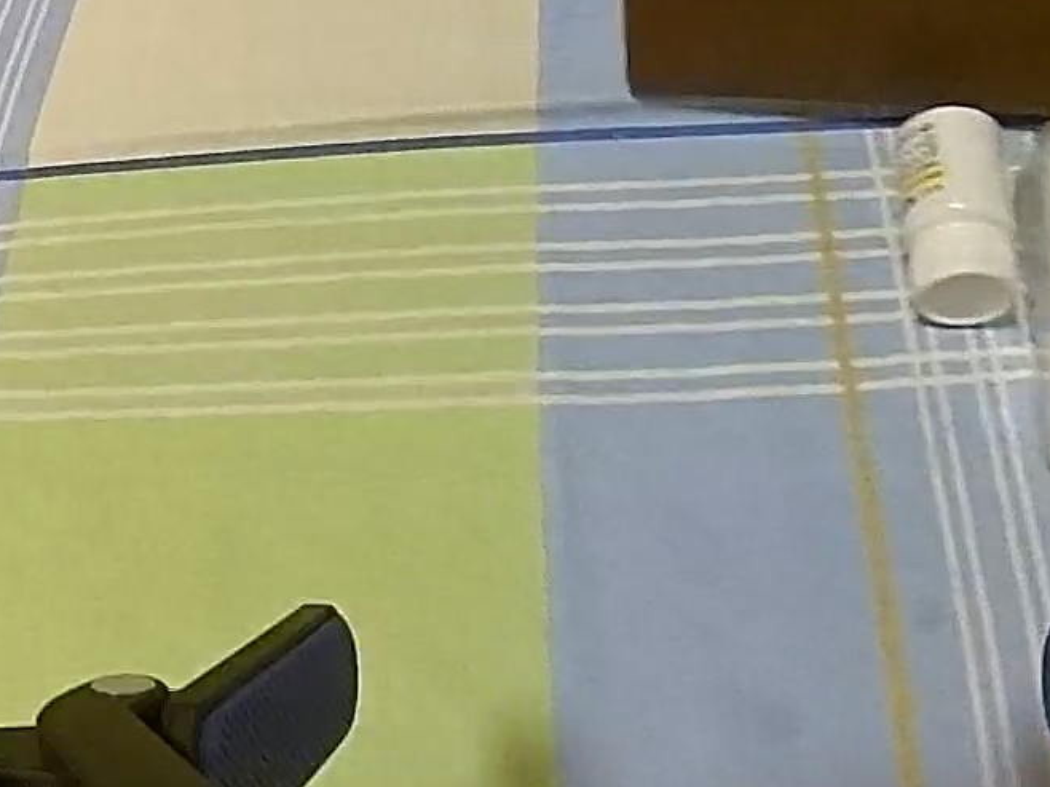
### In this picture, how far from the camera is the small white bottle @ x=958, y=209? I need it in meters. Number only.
0.268

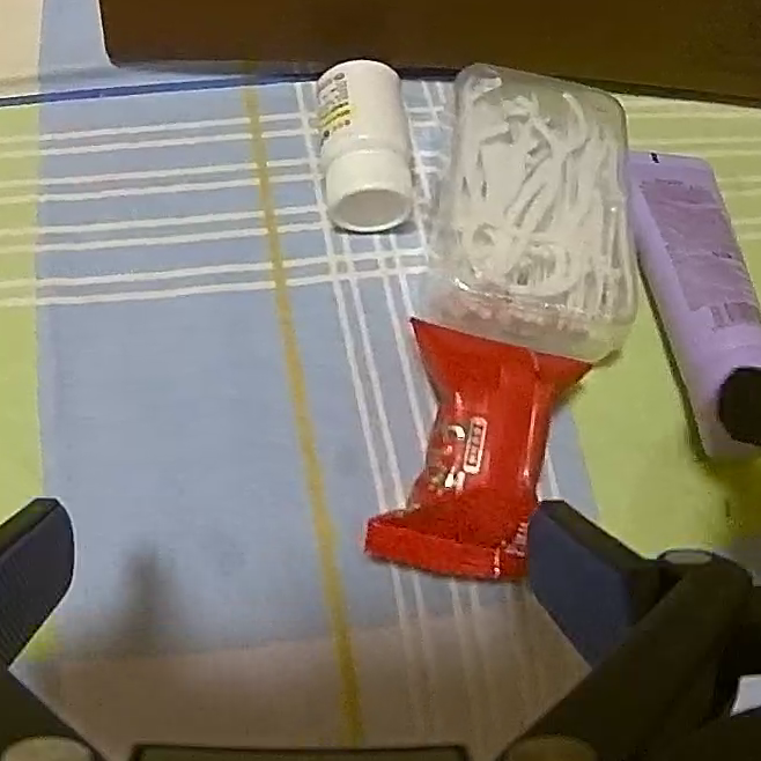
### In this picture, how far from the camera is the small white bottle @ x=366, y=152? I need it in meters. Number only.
0.243

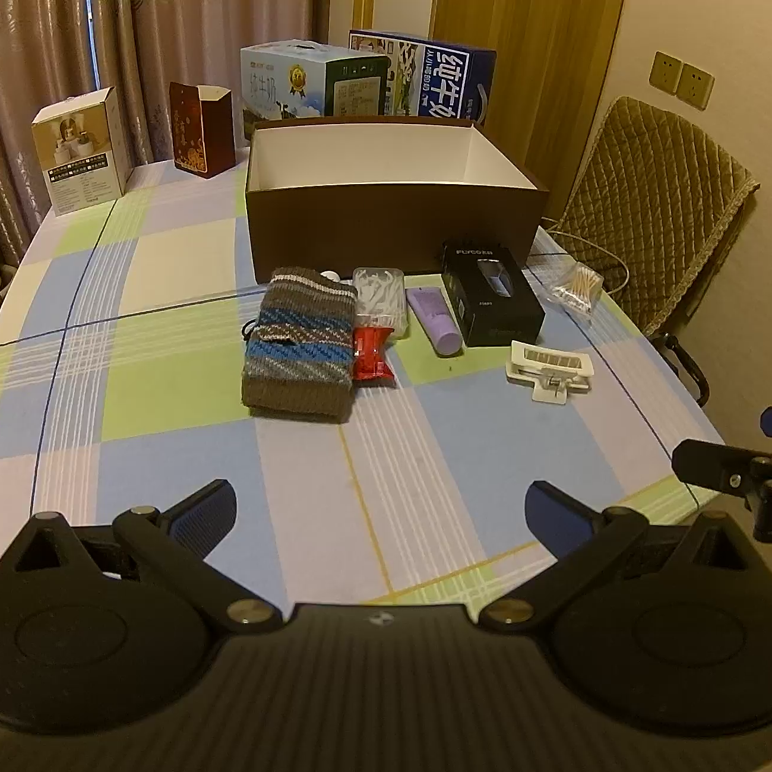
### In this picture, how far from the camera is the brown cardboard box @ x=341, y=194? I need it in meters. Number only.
0.421

